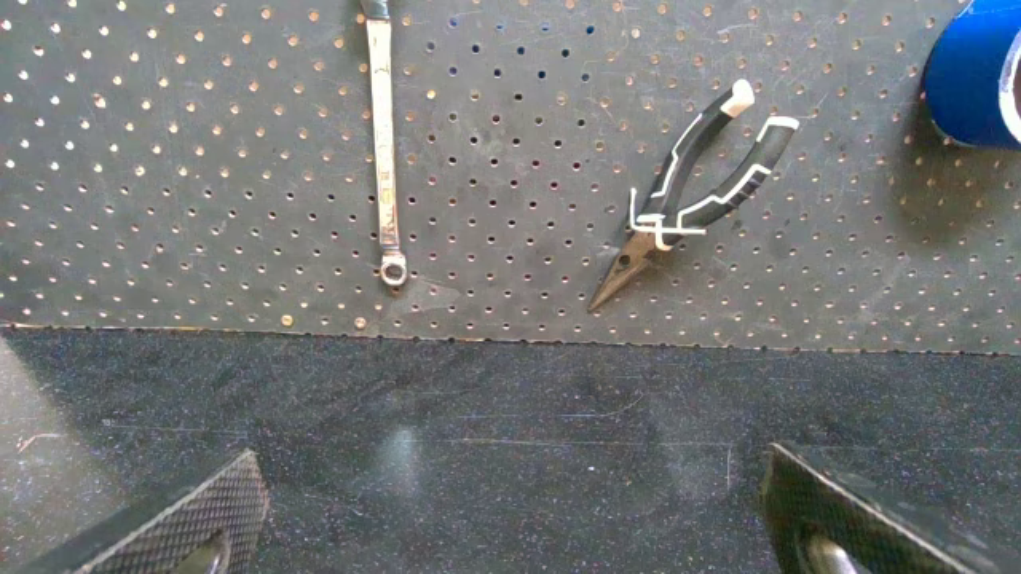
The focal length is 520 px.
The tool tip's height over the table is 0.149m.
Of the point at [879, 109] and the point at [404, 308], the point at [404, 308] is lower.
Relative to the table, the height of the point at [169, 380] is 0.000m.
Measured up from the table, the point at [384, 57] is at 0.187m.
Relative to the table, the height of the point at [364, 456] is 0.000m.
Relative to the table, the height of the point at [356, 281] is 0.045m.
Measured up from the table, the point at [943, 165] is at 0.139m.
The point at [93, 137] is 0.135m above the table.
